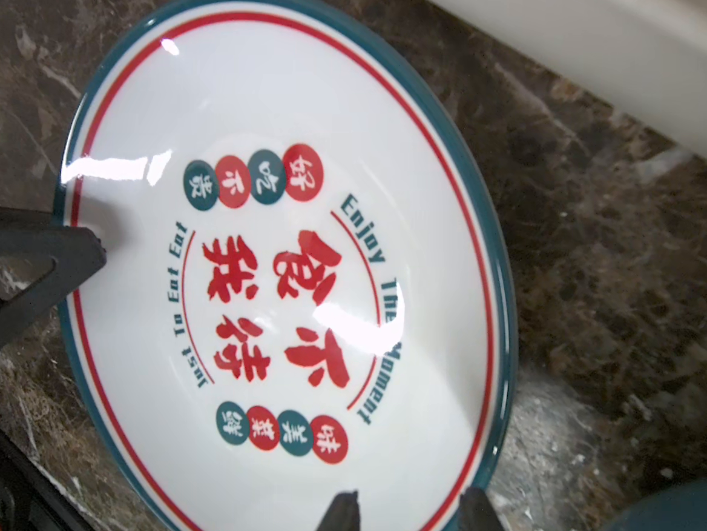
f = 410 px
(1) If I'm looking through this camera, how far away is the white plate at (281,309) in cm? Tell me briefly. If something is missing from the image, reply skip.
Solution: Depth: 16.2 centimetres.
